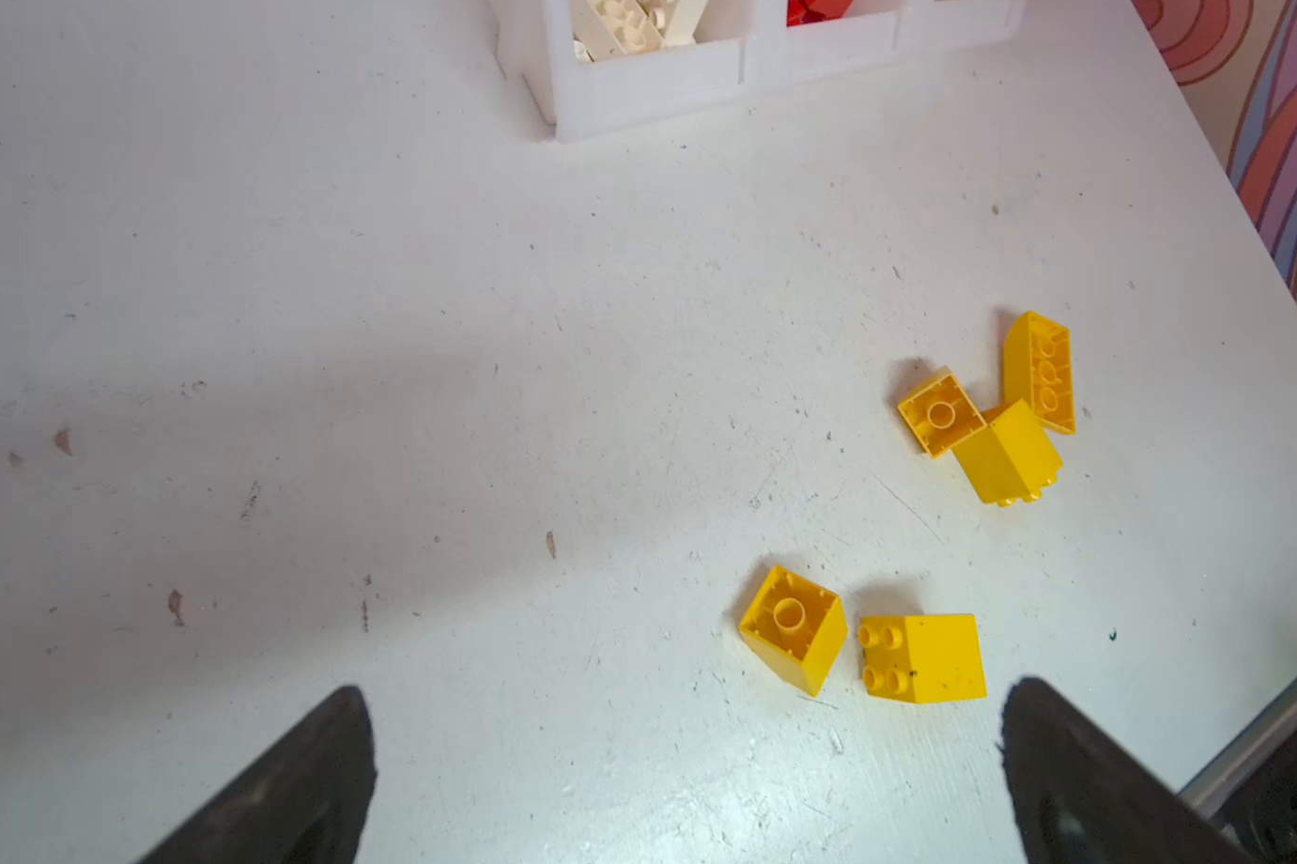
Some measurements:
Distance of the square yellow brick at (795, 625) from the lens?

27 centimetres

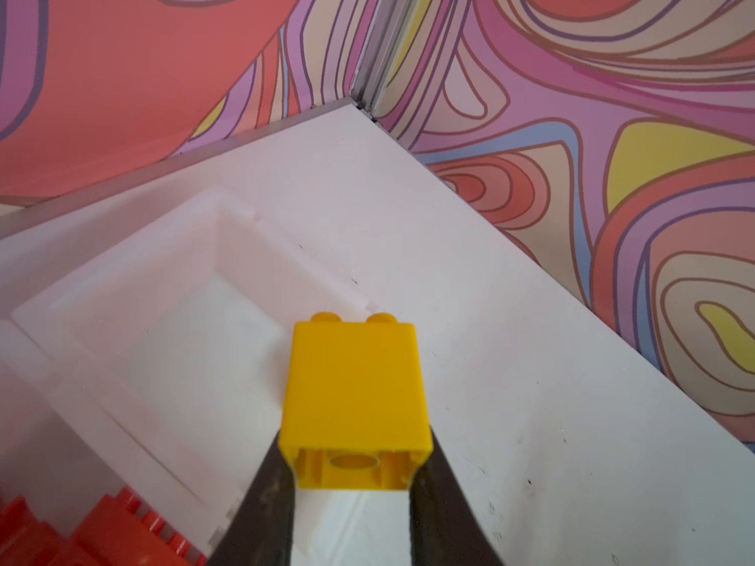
Distance of the square yellow brick from the lens?

7 centimetres

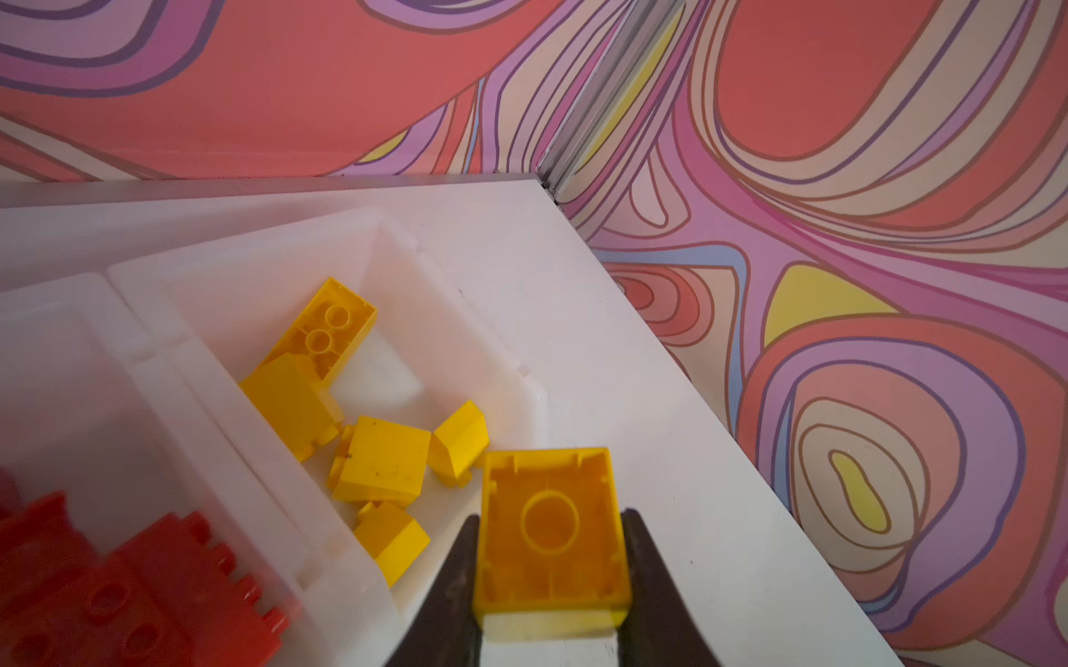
Distance of the small yellow brick at (384, 464) from the lens?

19 centimetres

